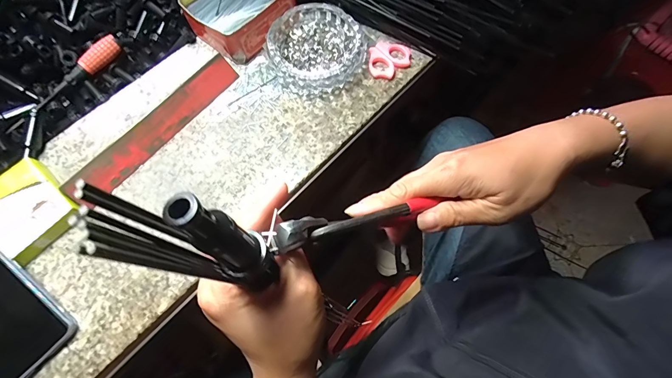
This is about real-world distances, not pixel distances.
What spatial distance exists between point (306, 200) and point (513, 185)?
38.65 inches

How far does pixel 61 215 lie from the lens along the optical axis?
0.347m

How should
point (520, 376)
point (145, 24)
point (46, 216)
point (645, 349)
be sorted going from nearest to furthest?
1. point (645, 349)
2. point (520, 376)
3. point (46, 216)
4. point (145, 24)

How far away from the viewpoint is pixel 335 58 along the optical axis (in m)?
0.429

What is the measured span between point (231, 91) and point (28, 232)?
0.845 feet

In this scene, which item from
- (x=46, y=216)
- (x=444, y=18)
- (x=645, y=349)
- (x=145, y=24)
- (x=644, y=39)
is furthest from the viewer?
(x=644, y=39)

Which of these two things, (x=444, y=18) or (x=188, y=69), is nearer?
(x=444, y=18)

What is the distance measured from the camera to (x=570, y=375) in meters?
0.204

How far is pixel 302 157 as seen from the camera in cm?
39.0

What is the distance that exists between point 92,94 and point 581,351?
1.817 feet

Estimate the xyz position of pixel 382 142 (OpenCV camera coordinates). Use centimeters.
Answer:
(14.3, -14.4, 104.5)

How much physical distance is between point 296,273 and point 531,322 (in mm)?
194

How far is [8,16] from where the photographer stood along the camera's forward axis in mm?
404

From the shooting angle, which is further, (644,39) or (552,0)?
(644,39)

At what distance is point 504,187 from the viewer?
0.728ft

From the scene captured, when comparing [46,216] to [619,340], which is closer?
[619,340]

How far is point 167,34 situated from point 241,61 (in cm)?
11.4

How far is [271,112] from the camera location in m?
0.413

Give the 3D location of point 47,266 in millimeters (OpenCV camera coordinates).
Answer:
(-298, 80, 348)

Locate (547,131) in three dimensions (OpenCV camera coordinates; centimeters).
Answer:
(15.8, -4.3, 25.2)

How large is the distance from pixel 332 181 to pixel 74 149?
2.657 ft

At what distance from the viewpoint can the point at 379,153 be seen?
42.24 inches

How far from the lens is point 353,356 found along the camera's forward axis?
48.7 cm
